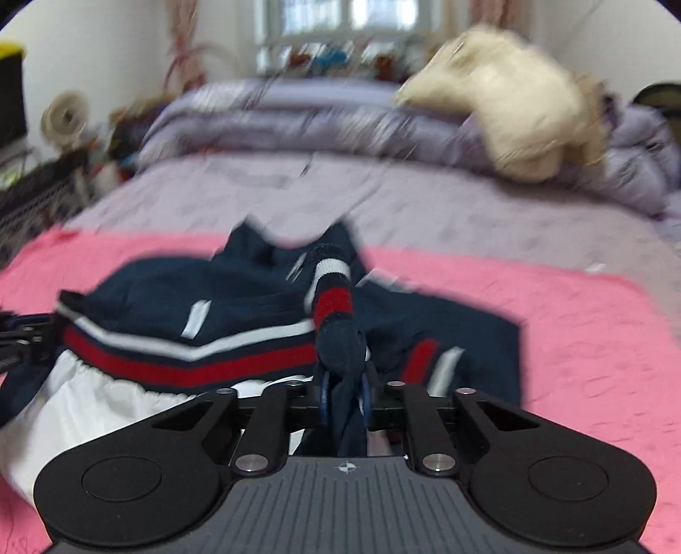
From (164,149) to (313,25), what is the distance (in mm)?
2385

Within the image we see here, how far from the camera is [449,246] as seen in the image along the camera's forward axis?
441 millimetres

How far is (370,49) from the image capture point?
220.1 cm

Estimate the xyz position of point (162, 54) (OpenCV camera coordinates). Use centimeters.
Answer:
(-147.1, -191.3, 170.0)

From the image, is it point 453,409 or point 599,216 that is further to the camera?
point 599,216

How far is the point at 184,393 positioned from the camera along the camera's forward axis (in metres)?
0.205

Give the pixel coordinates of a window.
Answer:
[341,18]

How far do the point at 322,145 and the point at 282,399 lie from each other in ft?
2.690

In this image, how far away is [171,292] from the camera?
0.296 m

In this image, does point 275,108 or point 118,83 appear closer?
point 275,108

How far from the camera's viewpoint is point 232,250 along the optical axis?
14.01 inches

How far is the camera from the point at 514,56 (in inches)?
22.78

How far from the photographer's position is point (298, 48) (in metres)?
2.272

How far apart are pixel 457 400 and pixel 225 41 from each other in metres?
2.696

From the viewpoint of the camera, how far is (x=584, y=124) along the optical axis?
0.515 m

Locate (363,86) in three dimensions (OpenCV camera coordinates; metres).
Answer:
(0.050, -0.589, 0.776)

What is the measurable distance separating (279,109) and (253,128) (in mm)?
93

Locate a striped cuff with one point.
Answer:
[333, 295]

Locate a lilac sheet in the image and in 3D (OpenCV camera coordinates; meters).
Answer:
[341, 200], at (-0.008, -0.167, 0.563)

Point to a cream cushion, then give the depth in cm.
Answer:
(510, 97), 54.5 cm

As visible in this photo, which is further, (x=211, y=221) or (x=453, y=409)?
(x=211, y=221)
